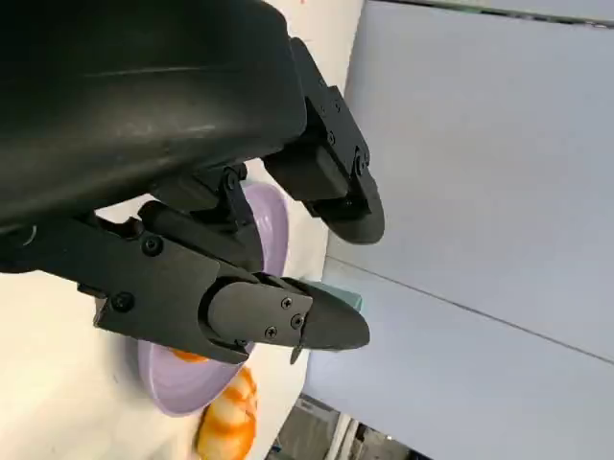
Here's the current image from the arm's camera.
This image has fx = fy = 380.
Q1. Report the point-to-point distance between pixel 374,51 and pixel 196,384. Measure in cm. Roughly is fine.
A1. 44

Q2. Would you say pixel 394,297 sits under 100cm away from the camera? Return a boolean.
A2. true

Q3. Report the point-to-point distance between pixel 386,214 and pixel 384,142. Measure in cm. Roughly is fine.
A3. 11

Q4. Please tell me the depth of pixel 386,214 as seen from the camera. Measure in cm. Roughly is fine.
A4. 57

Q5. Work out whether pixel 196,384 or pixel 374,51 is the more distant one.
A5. pixel 374,51

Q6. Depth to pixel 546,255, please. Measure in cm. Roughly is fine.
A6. 50

